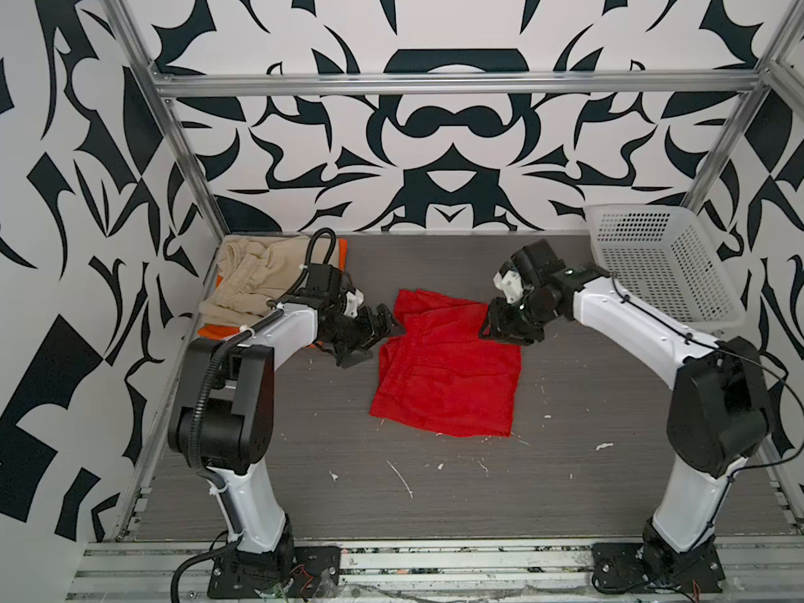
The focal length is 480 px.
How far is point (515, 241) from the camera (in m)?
1.280
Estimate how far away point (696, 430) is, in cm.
50.1
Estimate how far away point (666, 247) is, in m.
1.200
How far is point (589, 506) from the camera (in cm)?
82.7
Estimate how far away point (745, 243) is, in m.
1.022
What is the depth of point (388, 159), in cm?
112.2
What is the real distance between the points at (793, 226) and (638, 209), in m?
0.347
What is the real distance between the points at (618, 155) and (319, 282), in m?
0.765
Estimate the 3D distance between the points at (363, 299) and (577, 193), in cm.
62.2
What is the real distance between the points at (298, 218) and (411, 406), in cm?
62.2
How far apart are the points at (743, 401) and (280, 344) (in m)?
0.543
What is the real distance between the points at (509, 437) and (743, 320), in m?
0.531
